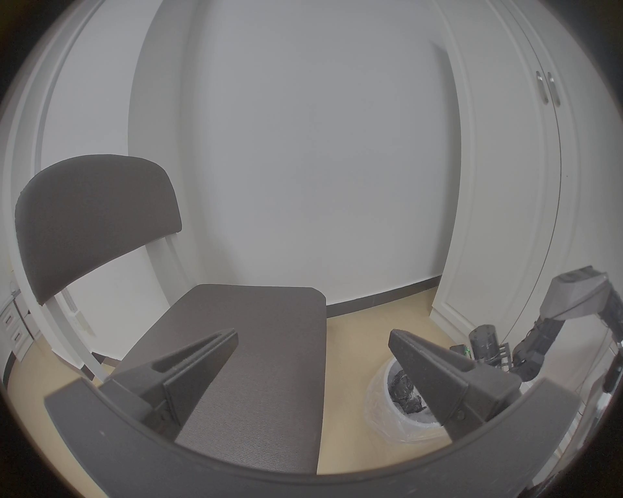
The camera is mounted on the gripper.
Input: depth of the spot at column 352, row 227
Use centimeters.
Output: approximately 71.3 centimeters
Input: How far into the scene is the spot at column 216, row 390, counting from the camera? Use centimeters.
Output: approximately 16.8 centimeters
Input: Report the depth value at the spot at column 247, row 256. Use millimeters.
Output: approximately 664 millimeters
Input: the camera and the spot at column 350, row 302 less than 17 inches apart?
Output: no
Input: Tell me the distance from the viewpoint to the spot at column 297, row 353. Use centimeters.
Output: approximately 23.6 centimeters
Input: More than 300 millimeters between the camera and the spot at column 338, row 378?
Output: yes
